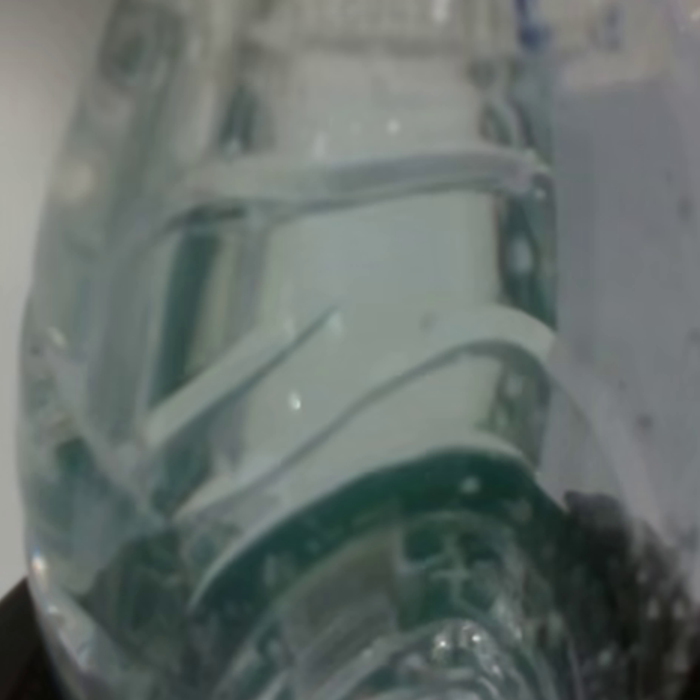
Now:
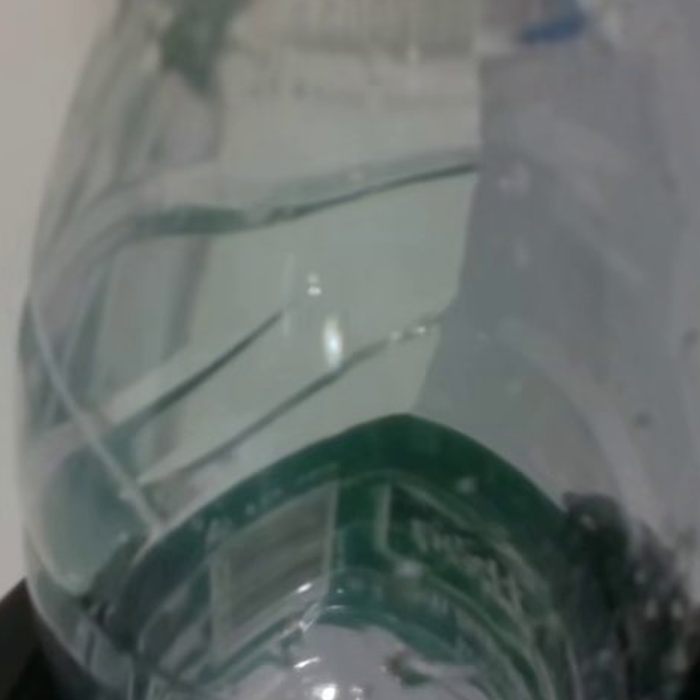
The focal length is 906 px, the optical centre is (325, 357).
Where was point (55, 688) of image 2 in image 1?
on the gripper
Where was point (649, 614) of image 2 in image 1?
on the gripper
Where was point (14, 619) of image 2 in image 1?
on the gripper
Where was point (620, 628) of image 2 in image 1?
on the gripper
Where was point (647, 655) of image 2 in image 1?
on the gripper
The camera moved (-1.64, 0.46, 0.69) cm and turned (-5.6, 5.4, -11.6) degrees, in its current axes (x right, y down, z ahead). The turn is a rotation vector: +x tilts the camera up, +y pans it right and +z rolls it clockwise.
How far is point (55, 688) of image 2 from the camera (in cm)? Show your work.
Same point in image 1: it moves with the camera, so can't triangulate
Estimated depth: about 8.3 cm
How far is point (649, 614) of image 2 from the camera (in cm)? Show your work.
Same point in image 1: it moves with the camera, so can't triangulate
Estimated depth: about 9.1 cm
